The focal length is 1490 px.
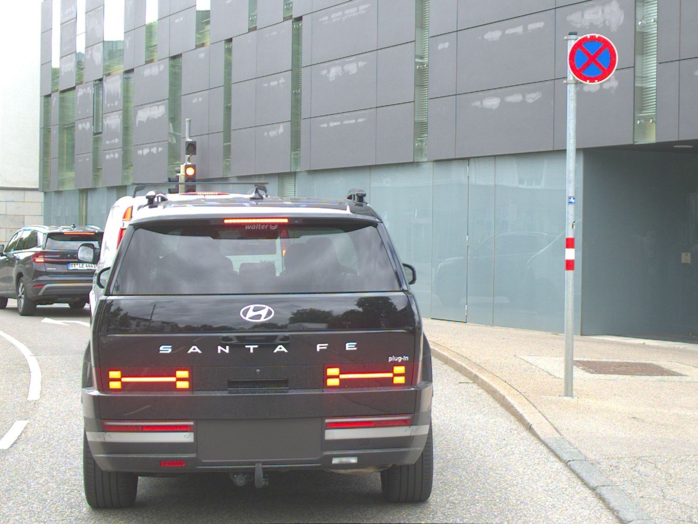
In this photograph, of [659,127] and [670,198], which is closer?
[659,127]

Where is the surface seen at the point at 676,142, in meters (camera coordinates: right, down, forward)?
(4.43, -1.60, 20.16)

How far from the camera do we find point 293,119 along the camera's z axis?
31973mm

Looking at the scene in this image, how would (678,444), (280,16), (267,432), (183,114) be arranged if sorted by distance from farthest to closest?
1. (183,114)
2. (280,16)
3. (678,444)
4. (267,432)

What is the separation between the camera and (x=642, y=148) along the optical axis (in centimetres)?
2192

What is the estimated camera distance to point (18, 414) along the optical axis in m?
12.7

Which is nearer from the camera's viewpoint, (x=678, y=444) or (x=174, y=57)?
(x=678, y=444)

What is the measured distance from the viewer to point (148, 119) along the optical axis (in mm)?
41577

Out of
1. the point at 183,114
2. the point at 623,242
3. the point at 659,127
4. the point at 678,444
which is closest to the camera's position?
the point at 678,444

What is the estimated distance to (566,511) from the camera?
8.24m

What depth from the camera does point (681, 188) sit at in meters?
22.8

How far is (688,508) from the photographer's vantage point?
8040 mm

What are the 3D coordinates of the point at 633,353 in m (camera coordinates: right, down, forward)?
(3.50, 1.12, 18.32)

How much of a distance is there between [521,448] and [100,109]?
36.7 m

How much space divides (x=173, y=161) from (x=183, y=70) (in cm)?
244

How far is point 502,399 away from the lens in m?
13.4

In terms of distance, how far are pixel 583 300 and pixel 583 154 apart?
2.18 metres

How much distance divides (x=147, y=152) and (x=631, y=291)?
2173cm

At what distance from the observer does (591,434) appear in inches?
426

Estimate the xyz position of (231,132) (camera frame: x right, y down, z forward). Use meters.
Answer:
(-2.78, -3.06, 35.52)

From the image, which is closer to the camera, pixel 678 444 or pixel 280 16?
pixel 678 444

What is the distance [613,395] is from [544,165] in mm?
10759

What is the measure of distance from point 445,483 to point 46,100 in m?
49.8
